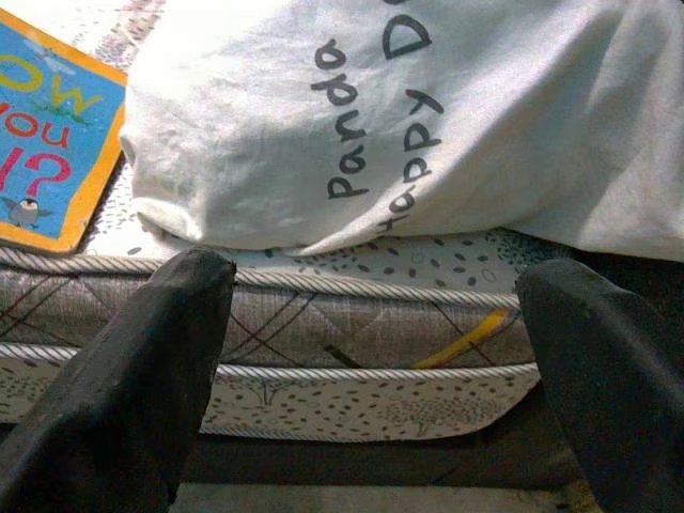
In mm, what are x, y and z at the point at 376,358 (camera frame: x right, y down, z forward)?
(23, 69, 292)

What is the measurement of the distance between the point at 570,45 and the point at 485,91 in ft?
0.126

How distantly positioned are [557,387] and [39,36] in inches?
16.16

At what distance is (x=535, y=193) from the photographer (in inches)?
9.81

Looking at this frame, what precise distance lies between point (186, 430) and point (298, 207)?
6.96 inches

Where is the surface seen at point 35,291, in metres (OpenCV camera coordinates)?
(-0.175, 0.021, 0.248)

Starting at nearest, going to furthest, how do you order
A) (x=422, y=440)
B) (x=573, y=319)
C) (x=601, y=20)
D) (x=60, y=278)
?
1. (x=573, y=319)
2. (x=601, y=20)
3. (x=60, y=278)
4. (x=422, y=440)

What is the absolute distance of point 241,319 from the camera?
26.1cm

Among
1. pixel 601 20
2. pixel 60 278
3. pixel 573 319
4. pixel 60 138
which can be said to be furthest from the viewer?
pixel 60 138

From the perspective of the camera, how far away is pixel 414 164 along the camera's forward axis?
225 mm

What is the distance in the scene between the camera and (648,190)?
0.216m

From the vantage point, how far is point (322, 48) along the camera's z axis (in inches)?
8.25

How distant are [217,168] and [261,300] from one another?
0.263 feet

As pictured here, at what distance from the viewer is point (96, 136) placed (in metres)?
0.312

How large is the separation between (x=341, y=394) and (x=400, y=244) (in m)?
0.121

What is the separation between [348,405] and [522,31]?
0.272 meters

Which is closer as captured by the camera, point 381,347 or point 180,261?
point 180,261

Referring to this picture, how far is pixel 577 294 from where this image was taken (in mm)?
78

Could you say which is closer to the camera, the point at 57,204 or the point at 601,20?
the point at 601,20

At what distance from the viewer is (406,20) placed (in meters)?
0.201

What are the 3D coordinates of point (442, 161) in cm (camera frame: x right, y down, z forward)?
(5.0, -4.7, 21.9)

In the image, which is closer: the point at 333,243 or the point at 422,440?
the point at 333,243

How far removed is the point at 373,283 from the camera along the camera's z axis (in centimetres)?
26.2
